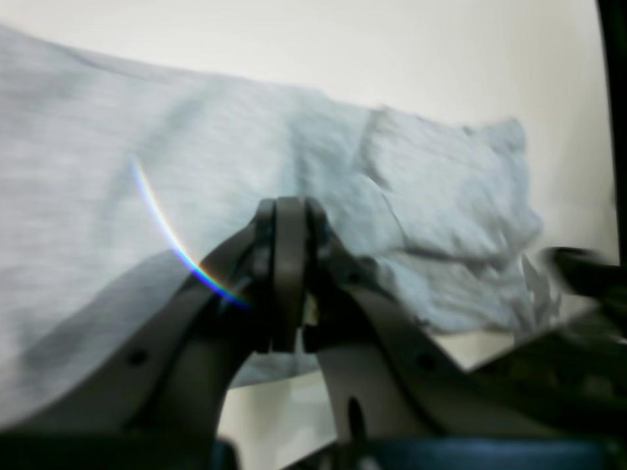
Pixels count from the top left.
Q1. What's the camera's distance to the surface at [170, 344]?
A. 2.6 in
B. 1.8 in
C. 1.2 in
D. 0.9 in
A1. A.

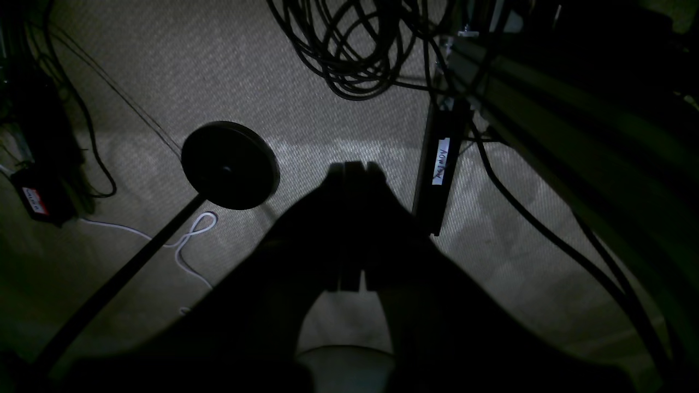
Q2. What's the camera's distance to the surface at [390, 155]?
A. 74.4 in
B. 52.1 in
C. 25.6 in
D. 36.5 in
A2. D.

